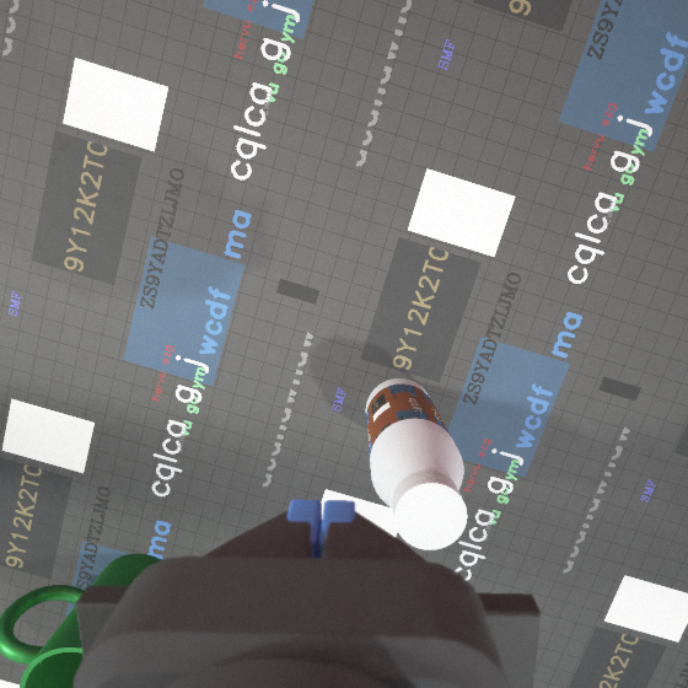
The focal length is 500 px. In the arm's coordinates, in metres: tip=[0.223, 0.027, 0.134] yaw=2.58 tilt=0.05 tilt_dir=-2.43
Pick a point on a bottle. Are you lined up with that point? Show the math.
Bottle: at (415, 465)
Spot straight below the gripper: (339, 368)
Error right in the picture ≈ 0.037 m
Error up in the picture ≈ -0.016 m
Picture right, in the arm's axes = (cos(yaw), sin(yaw)) = (cos(2.58), sin(2.58)) = (-0.846, 0.533)
Picture up, in the arm's axes = (-sin(yaw), cos(yaw)) = (-0.533, -0.846)
Move = error right × picture right + error up × picture up = 0.037 × (-0.846, 0.533) + (-0.016) × (-0.533, -0.846) = (-0.023, 0.033) m
Goal = tip + move = (0.223, 0.027) + (-0.023, 0.033) = (0.200, 0.060) m
Length of the move = √((-0.023)² + 0.033²) = 0.040 m
Lined up (within 0.02 m)? 0.040 ≥ 0.02, so no
